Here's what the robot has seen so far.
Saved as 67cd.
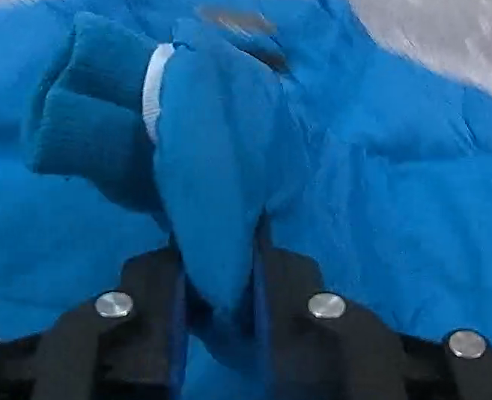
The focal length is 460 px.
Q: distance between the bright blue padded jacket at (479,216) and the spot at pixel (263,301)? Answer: 0.188 meters.
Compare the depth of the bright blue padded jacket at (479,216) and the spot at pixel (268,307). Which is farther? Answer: The bright blue padded jacket at (479,216).
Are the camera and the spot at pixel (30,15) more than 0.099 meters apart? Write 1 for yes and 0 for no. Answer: 1
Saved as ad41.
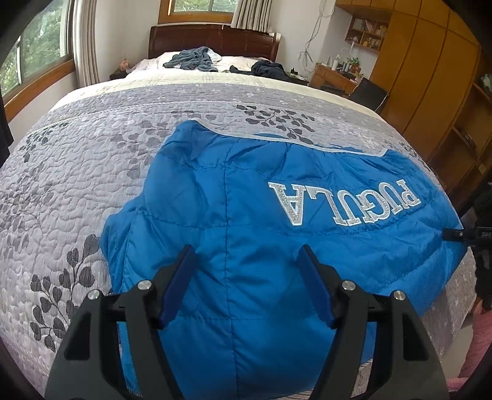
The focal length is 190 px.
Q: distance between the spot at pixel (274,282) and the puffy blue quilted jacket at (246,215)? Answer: 0.055 meters.
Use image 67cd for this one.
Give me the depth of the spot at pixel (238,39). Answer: 0.267 meters.
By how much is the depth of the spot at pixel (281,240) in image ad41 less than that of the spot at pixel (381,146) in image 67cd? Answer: 0.116 meters.
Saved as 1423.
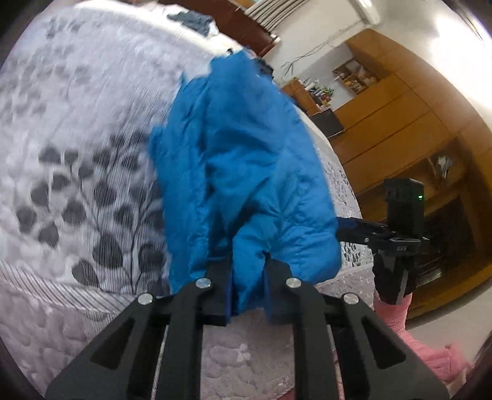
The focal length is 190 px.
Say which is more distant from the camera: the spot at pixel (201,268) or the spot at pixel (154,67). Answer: The spot at pixel (154,67).
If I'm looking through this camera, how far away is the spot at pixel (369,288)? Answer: 0.526 meters.
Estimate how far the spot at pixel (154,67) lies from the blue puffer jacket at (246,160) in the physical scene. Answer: 0.274 meters.
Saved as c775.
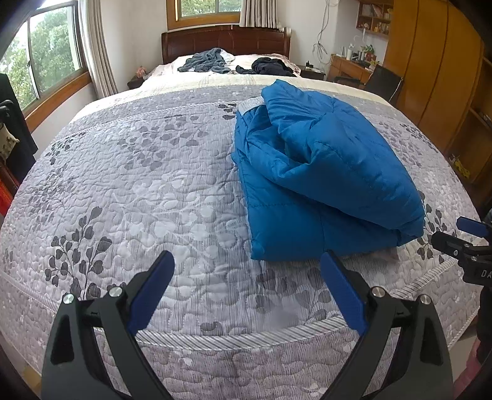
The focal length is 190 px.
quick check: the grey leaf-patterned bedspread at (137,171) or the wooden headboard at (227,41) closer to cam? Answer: The grey leaf-patterned bedspread.
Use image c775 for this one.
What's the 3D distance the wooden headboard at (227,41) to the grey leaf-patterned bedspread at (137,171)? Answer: 2.700 meters.
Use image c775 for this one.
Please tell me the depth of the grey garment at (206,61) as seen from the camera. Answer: 1.793 meters.
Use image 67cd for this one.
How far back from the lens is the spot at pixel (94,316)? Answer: 0.078 meters.
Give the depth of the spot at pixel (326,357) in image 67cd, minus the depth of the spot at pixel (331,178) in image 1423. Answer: -0.571 meters.
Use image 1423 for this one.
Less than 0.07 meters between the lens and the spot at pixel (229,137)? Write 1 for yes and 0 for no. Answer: 0
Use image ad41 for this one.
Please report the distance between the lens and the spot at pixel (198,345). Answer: 0.086 meters.
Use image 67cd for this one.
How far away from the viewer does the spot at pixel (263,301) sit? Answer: 0.087 meters.
